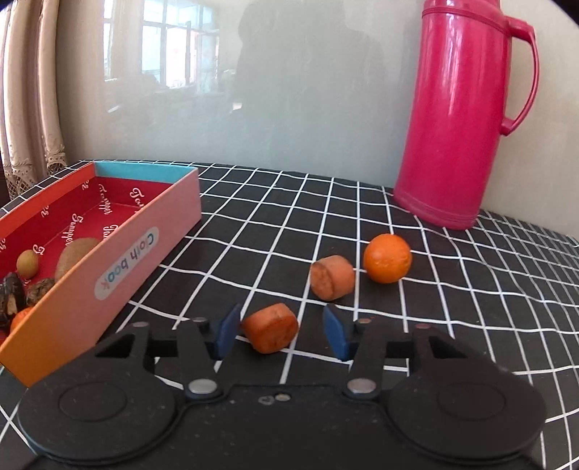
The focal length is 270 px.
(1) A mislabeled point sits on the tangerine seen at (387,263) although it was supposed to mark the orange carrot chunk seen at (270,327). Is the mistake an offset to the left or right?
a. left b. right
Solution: b.
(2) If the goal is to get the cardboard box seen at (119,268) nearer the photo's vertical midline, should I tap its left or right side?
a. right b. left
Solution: b.
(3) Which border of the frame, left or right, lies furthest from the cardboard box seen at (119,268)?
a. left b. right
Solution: b.
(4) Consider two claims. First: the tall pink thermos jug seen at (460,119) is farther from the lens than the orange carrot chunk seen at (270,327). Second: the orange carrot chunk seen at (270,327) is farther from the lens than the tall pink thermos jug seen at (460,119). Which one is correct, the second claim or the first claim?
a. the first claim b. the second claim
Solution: a.
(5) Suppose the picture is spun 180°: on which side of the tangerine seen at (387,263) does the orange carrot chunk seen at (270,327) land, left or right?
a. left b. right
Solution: b.
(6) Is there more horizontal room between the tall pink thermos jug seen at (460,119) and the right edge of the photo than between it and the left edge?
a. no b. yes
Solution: a.
